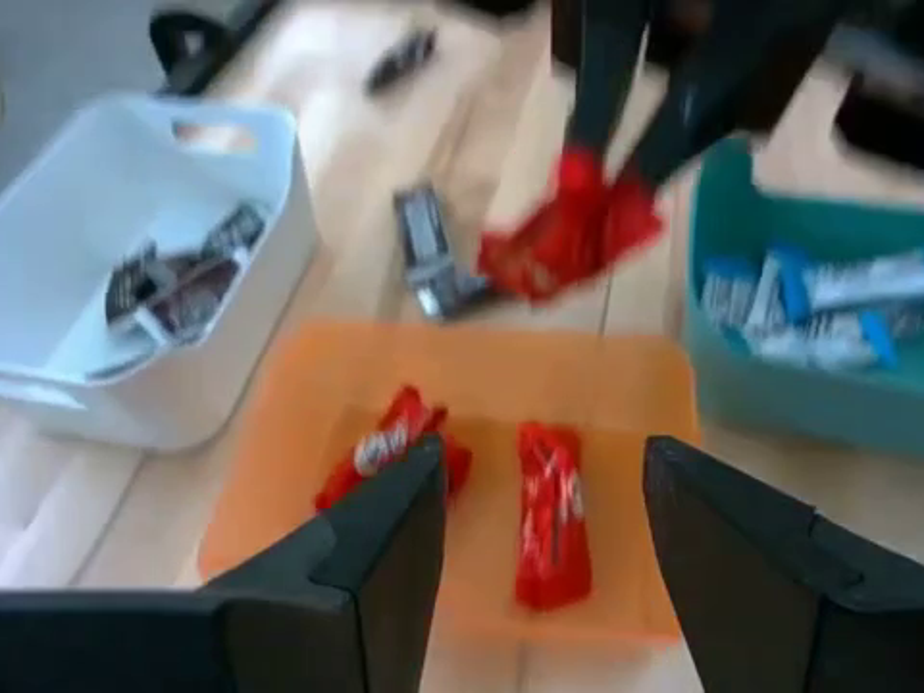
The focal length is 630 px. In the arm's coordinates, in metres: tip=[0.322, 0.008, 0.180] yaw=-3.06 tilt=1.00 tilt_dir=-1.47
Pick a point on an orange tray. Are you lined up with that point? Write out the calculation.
Orange tray: at (597, 384)
Spot straight below the gripper: (532, 671)
Gap right in the picture ≈ 0.036 m
Gap up in the picture ≈ 0.117 m
Picture right, in the arm's axes = (cos(yaw), sin(yaw)) = (cos(-3.06), sin(-3.06)) = (-0.997, -0.082)
Picture up, in the arm's axes = (-sin(yaw), cos(yaw)) = (0.082, -0.997)
Move = gap right * picture right + gap up * picture up = 0.036 * (-0.997, -0.082) + 0.117 * (0.082, -0.997) = (-0.026, -0.120) m
New position = tip + move = (0.322, 0.008) + (-0.026, -0.120) = (0.296, -0.112) m
Distance to move = sqrt((-0.026)^2 + (-0.120)^2) = 0.123 m
Lined up (within 0.02 m)? 0.123 >= 0.02, so no
